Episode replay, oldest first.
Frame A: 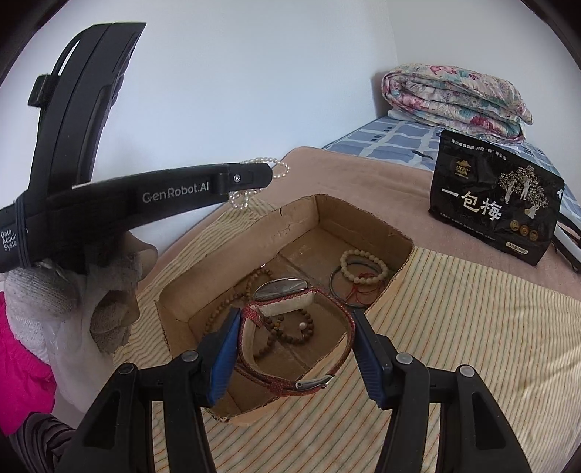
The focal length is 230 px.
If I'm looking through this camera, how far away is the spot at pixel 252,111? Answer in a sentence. The depth of the spot at pixel 252,111 is 47.3 cm.
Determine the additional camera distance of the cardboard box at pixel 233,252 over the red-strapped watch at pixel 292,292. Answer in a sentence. The cardboard box at pixel 233,252 sits deeper in the scene than the red-strapped watch at pixel 292,292, by 16.5 cm.
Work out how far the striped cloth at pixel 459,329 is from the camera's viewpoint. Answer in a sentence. The striped cloth at pixel 459,329 has a depth from the camera of 18.5 cm.
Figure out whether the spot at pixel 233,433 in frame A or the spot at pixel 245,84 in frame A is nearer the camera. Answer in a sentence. Between the spot at pixel 245,84 in frame A and the spot at pixel 233,433 in frame A, the one closer to the camera is the spot at pixel 233,433 in frame A.
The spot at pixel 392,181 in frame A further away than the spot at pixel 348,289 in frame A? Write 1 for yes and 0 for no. 1
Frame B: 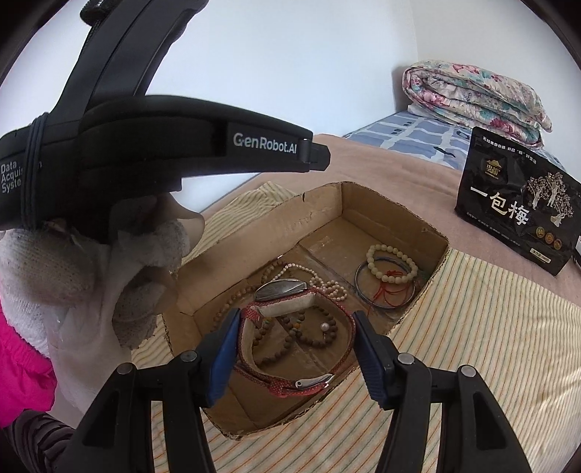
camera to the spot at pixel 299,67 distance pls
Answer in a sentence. Measured from the camera, the spot at pixel 299,67 is 44.6 cm away.
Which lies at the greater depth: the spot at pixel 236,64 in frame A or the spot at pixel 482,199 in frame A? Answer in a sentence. Of the spot at pixel 236,64 in frame A and the spot at pixel 482,199 in frame A, the one sitting further away is the spot at pixel 236,64 in frame A.
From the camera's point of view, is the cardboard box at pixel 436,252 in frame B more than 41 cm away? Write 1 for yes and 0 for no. 0
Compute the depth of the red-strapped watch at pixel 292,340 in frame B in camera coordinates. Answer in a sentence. The camera's distance to the red-strapped watch at pixel 292,340 in frame B comes out to 19.9 cm.
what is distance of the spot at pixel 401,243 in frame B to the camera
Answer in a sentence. The spot at pixel 401,243 in frame B appears at a camera distance of 24.6 cm.
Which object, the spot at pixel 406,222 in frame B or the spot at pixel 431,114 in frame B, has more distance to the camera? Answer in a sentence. Comparing how far the spot at pixel 406,222 in frame B and the spot at pixel 431,114 in frame B are from the camera, the farther is the spot at pixel 431,114 in frame B.
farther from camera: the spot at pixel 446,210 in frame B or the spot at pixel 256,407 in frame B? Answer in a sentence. Of the spot at pixel 446,210 in frame B and the spot at pixel 256,407 in frame B, the one farther from the camera is the spot at pixel 446,210 in frame B.
